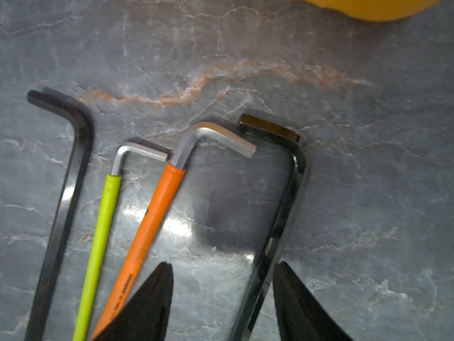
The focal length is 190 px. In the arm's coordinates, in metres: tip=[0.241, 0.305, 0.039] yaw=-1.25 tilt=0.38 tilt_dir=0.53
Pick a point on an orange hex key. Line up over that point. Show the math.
Orange hex key: pixel (205, 129)
Spot straight below the gripper: (223, 248)
Offset right in the picture ≈ -0.011 m
Offset up in the picture ≈ 0.070 m
Picture right, in the arm's axes = (cos(yaw), sin(yaw)) = (cos(-1.25), sin(-1.25)) = (0.315, -0.949)
Picture up, in the arm's axes = (-sin(yaw), cos(yaw)) = (0.949, 0.315)
Move = offset right · picture right + offset up · picture up = -0.011 · (0.315, -0.949) + 0.070 · (0.949, 0.315) = (0.063, 0.032) m
New position = tip + move = (0.241, 0.305) + (0.063, 0.032) = (0.304, 0.337) m
Length of the move = √(0.063² + 0.032²) = 0.071 m
Lined up to begin with (within 0.02 m)? 0.071 ≥ 0.02, so no
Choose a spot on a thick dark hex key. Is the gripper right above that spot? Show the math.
Thick dark hex key: pixel (252, 126)
Spot straight below the gripper: (223, 248)
Offset right in the picture ≈ 0.016 m
Offset up in the picture ≈ 0.071 m
Picture right, in the arm's axes = (cos(yaw), sin(yaw)) = (cos(-1.25), sin(-1.25)) = (0.315, -0.949)
Picture up, in the arm's axes = (-sin(yaw), cos(yaw)) = (0.949, 0.315)
Move = offset right · picture right + offset up · picture up = 0.016 · (0.315, -0.949) + 0.071 · (0.949, 0.315) = (0.072, 0.007) m
New position = tip + move = (0.241, 0.305) + (0.072, 0.007) = (0.313, 0.312) m
Length of the move = √(0.072² + 0.007²) = 0.072 m
Lined up (within 0.02 m)? 0.072 ≥ 0.02, so no
